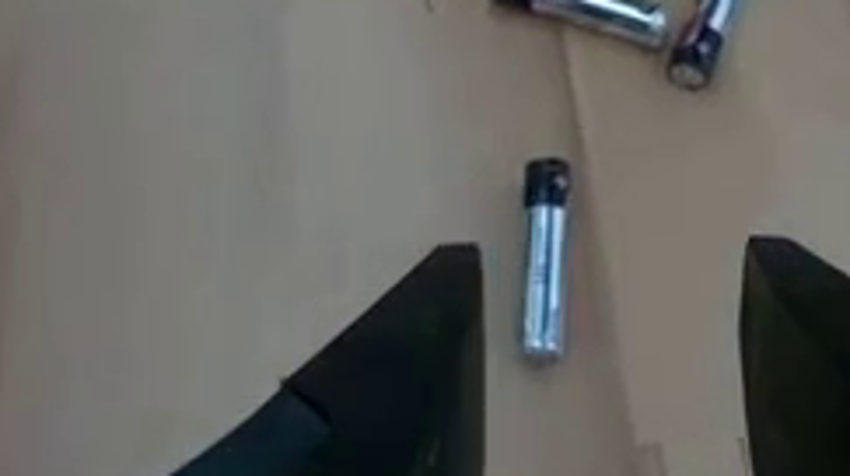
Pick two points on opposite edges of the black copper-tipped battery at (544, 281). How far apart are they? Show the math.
Real size ≈ 4.3 cm
Edge pixels: (543, 362), (547, 159)
Size in the image = √((547 - 543)² + (362 - 159)²) = 203 px
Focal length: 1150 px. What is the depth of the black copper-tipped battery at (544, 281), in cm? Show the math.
Depth = focal length · real size / size in the image = 1150 · 4.3 / 203 = 24.4 cm
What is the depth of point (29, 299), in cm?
23.6
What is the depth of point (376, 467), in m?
0.06
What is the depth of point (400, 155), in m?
0.26
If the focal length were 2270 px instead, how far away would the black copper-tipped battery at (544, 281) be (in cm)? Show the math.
Depth = focal length · real size / size in the image = 2270 · 4.3 / 203 = 48.1 cm
